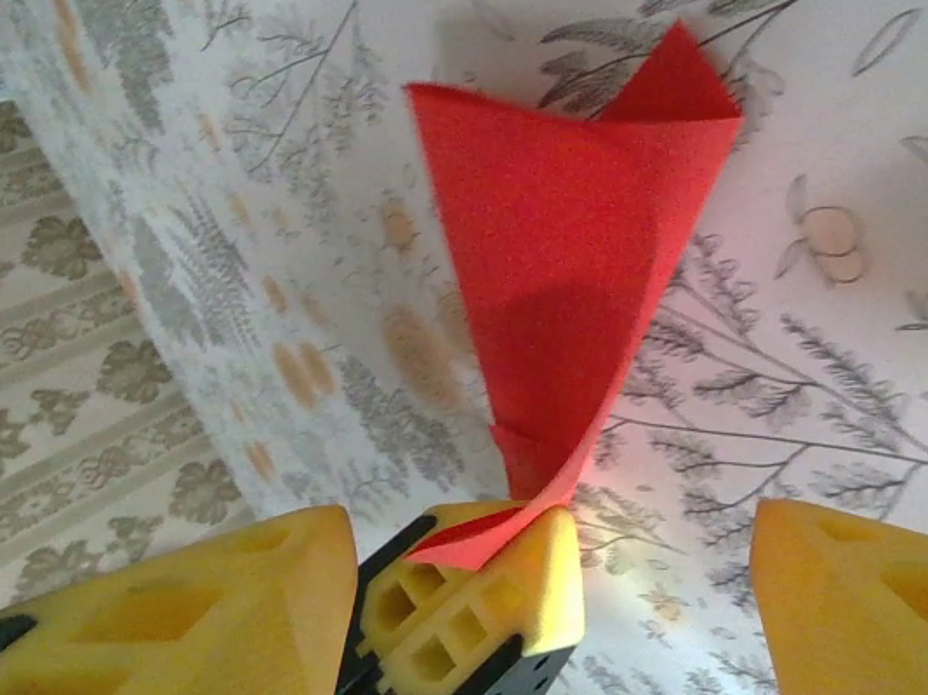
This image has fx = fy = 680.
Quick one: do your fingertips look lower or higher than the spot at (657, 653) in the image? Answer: higher
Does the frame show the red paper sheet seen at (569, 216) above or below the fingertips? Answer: above
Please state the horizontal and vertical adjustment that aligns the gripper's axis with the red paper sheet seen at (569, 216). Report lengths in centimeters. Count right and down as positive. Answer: +0.4, -2.5
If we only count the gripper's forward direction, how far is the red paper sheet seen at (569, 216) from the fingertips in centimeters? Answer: 6.1
